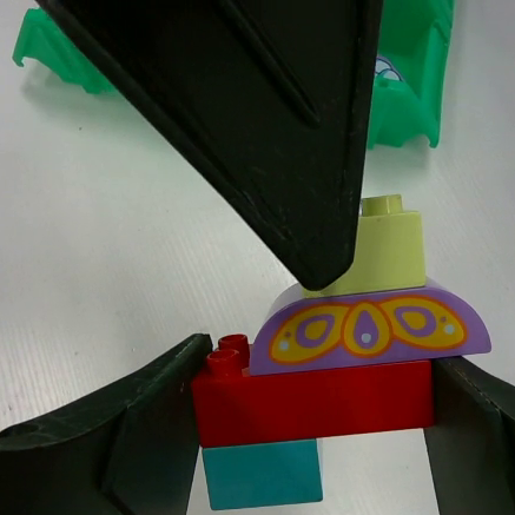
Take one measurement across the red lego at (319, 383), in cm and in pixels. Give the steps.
Physical size ≈ 6.2 cm
Edge pixels: (193, 394), (430, 374)
Size in pixels = sqrt((430 - 193)^2 + (394 - 374)^2) = 238 px
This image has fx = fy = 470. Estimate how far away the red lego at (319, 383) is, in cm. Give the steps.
Distance from the camera = focal length * physical size / size in pixels = 470 * 6.2 / 238 = 12.2 cm
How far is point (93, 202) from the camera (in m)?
0.363
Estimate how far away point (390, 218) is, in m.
0.116
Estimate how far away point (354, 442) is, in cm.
32.0
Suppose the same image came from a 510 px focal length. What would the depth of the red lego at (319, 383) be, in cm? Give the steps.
Distance from the camera = focal length * physical size / size in pixels = 510 * 6.2 / 238 = 13.3 cm
